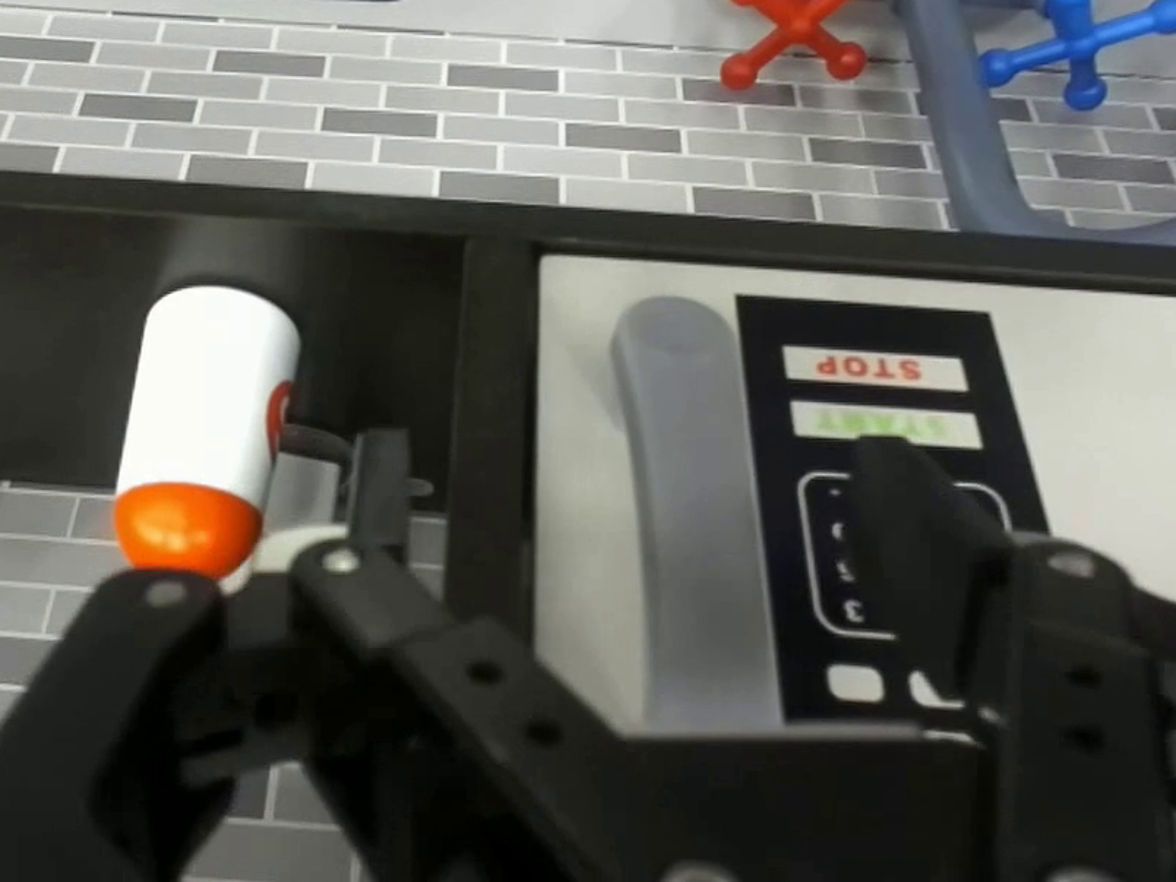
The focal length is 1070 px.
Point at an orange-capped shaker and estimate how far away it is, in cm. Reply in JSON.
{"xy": [205, 429], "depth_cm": 20.6}
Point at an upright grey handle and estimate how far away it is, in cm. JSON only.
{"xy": [695, 531], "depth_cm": 15.9}
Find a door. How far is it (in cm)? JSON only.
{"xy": [585, 489], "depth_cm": 18.0}
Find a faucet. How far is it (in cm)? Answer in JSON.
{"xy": [966, 107], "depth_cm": 31.3}
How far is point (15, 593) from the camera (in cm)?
28.3
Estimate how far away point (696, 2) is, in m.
0.40
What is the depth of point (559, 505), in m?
0.18
